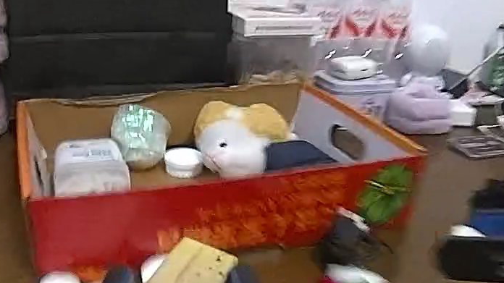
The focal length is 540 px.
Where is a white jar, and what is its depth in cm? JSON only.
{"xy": [90, 166], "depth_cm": 45.5}
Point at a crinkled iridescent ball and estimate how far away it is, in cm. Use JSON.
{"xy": [139, 130], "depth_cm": 52.2}
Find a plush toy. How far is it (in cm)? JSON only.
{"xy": [239, 135], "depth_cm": 51.5}
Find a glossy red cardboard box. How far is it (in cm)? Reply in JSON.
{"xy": [224, 215], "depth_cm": 38.5}
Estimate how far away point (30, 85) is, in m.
0.594
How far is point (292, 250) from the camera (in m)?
0.412
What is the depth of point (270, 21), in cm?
58.6
